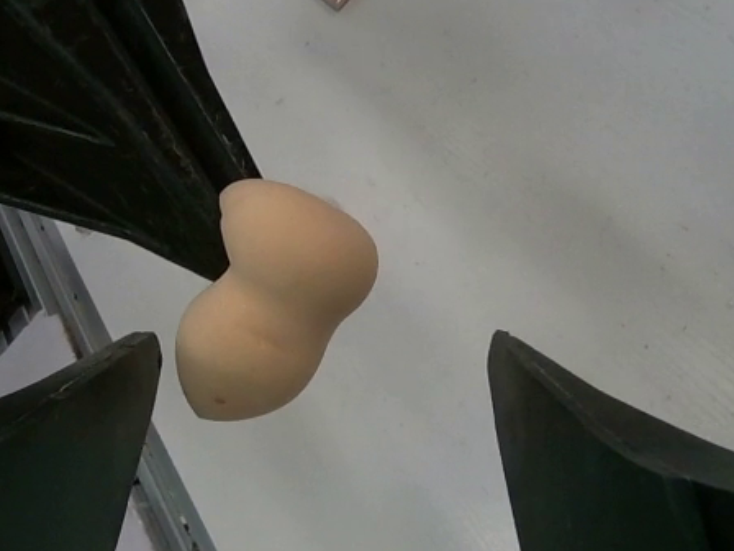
Q: For this image, determine the depth of the sponge at [277, 299]. [centimetres] Round it.
A: approximately 13 cm
Q: Compute the depth of the point at [636, 110] in camera coordinates. [centimetres] Round it.
A: approximately 32 cm
Q: Pick the nearer of the point at [629, 143] and the point at [159, 417].
A: the point at [629, 143]
Q: Which is farther away in this picture, the point at [579, 366] or the point at [246, 533]?
A: the point at [246, 533]
Q: How far is the point at [413, 87] from me, looking through this camera in centimetres? Round it.
A: approximately 39 cm
Q: how far away is the point at [326, 197] from the camera in this shot
[centimetres] Round it.
A: approximately 40 cm
